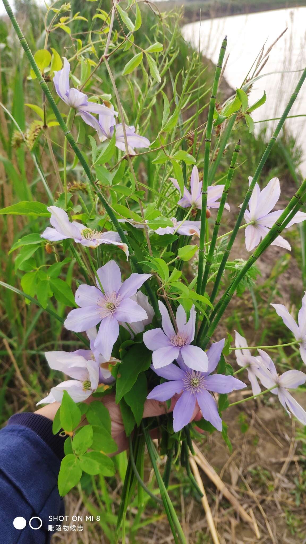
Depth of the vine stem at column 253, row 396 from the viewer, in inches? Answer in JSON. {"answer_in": 22.5}
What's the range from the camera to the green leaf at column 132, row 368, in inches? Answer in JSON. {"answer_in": 20.5}
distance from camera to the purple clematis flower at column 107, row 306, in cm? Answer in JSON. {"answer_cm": 49.0}
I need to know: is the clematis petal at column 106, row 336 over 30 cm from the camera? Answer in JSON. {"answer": true}
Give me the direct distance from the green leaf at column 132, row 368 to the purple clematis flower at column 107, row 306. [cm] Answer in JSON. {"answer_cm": 8.8}
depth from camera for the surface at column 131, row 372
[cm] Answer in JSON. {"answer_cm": 52.0}
